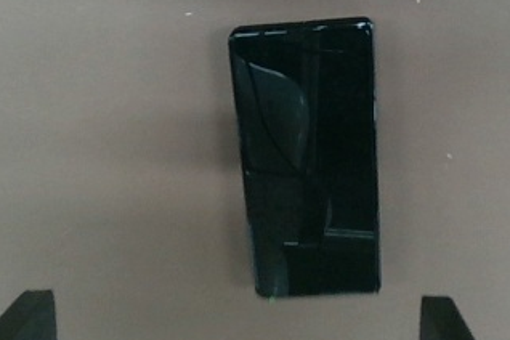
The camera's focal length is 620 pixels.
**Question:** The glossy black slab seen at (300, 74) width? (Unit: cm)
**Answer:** 6.9 centimetres.

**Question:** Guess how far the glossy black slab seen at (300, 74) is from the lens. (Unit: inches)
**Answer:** 12.1 inches.

